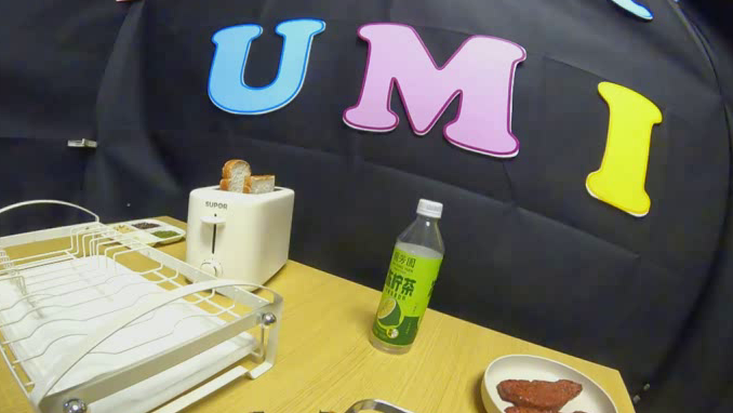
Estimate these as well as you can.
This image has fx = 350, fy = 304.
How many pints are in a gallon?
8 pints
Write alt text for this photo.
A wooden table with a dish rack, a toaster with bread in it, a bottle and a plate of food, in front of a dark cloth with colourful letters.
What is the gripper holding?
The gripper doesn't appear to be holding anything.
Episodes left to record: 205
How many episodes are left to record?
There are 205 episodes left to record.
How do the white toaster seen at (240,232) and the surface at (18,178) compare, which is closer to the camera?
The white toaster seen at (240,232).
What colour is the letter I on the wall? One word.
Yellow
